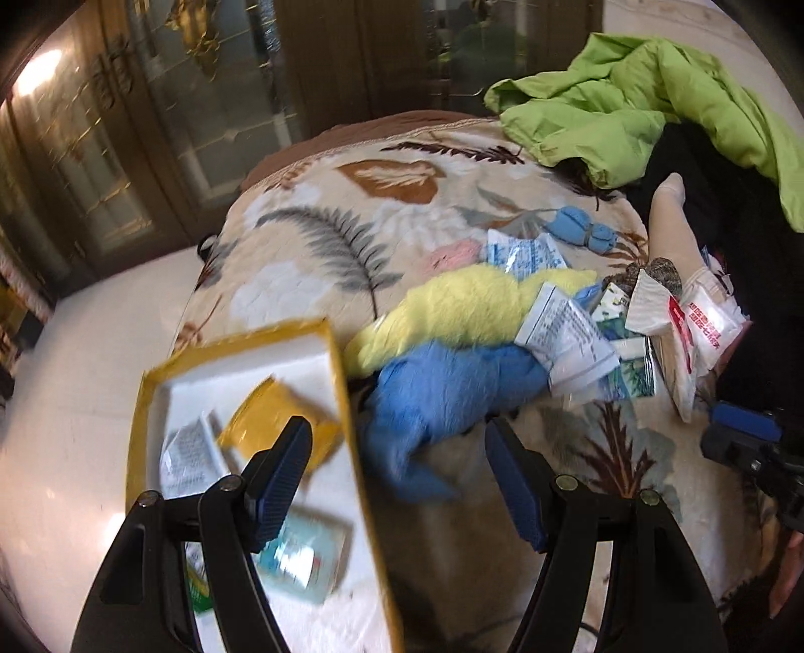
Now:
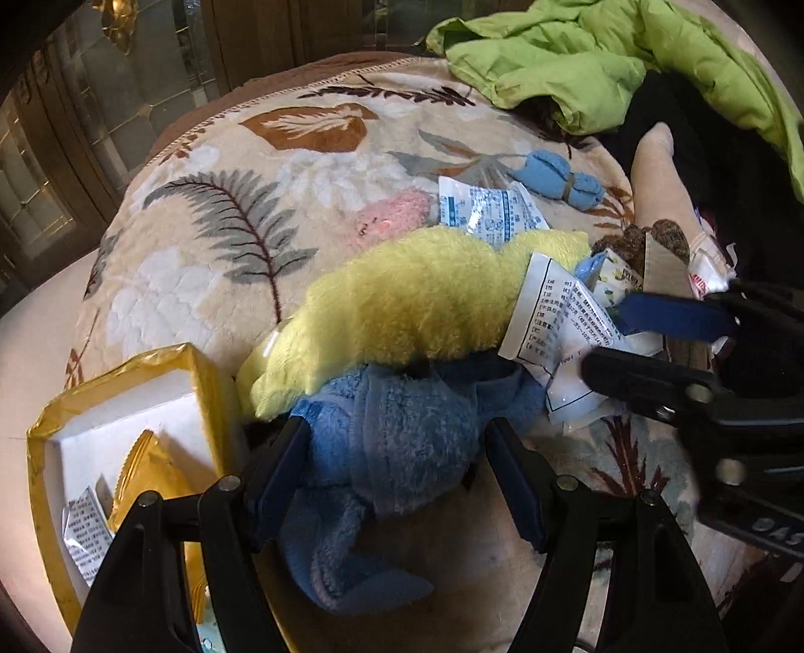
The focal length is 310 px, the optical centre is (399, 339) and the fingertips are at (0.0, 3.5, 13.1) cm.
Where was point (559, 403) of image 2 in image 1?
[557, 381]
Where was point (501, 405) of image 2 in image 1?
[516, 375]
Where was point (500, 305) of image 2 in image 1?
[517, 313]
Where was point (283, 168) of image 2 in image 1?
[376, 212]
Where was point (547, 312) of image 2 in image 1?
[548, 318]
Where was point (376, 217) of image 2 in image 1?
[445, 256]
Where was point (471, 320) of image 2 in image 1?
[498, 320]
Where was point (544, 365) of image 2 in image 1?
[546, 354]
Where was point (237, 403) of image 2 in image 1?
[343, 365]
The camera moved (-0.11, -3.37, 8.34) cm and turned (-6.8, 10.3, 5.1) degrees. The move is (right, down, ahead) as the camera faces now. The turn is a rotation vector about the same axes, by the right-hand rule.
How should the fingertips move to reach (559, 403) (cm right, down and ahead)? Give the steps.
Match in image 1: (557, 381)
Lens distortion: noticeable, but triangulation still works here
With the camera's turn undone = (557, 381) rotated by (6.8, -10.3, -5.1) degrees = (493, 332)
Parallax in y = 332 − 403 = -71 px
Pixels from centre = 332 − 339 = -7 px
Depth = (focal length × move down − pixels from centre × move ahead) ÷ parallax = (310 × (-3.37) − (-7) × 8.34) ÷ (-71) = (-1044.7 − (-58.38)) ÷ (-71) = -986.32 ÷ (-71) = 13.9 cm
Right of the camera ≈ 8.1 cm
Down from the camera ≈ 3.2 cm
Offset = (right, down, depth) − fingertips = (8.1, 3.2, 13.9) − (0.0, 3.5, 13.1) = (8.1, -0.3, 0.8) cm
Would the fingertips close on that exact spot? no
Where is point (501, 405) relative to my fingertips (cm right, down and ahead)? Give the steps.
Match in image 1: (516, 375)
Lens distortion: small
With the camera's turn undone = (516, 375) rotated by (6.8, -10.3, -5.1) degrees = (456, 330)
Parallax in y = 330 − 405 = -75 px
Pixels from centre = 330 − 339 = -9 px
Depth = (focal length × move down − pixels from centre × move ahead) ÷ parallax = (310 × (-3.37) − (-9) × 8.34) ÷ (-75) = (-1044.7 − (-75.06)) ÷ (-75) = -969.64 ÷ (-75) = 12.9 cm
Right of the camera ≈ 4.5 cm
Down from the camera ≈ 2.9 cm
Offset = (right, down, depth) − fingertips = (4.5, 2.9, 12.9) − (0.0, 3.5, 13.1) = (4.5, -0.6, -0.2) cm
Would the fingertips close on that exact spot? maybe
